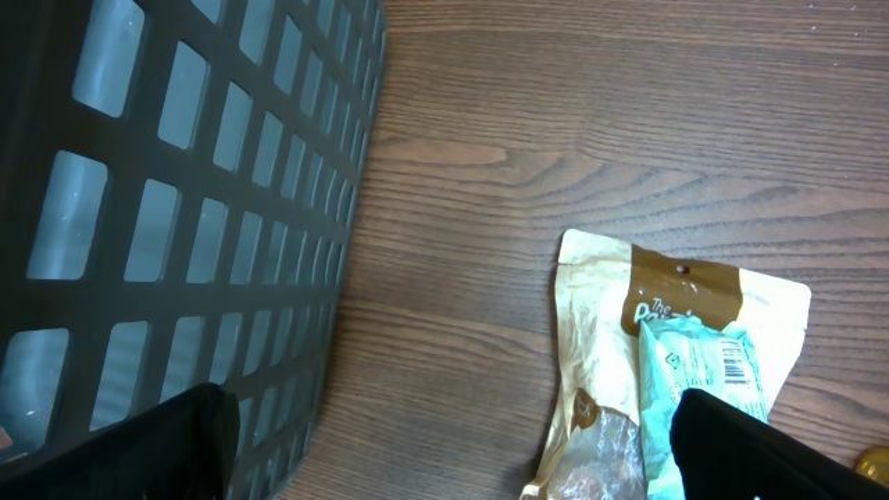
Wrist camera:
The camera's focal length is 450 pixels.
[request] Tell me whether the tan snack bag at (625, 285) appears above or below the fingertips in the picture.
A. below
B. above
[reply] B
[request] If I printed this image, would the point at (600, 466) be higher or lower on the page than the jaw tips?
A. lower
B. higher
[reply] A
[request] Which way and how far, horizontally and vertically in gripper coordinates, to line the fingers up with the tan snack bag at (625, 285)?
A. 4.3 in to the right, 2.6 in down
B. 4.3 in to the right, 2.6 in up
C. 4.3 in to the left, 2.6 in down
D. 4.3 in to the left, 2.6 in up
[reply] A
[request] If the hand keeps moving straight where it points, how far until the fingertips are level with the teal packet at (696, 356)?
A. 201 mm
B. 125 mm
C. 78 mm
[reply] B
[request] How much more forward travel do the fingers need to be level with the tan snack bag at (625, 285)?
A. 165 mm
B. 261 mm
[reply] A
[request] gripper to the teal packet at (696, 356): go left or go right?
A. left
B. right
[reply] B
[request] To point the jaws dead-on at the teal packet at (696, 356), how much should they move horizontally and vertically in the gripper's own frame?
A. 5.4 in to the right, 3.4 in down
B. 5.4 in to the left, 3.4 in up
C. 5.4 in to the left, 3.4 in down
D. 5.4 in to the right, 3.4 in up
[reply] A
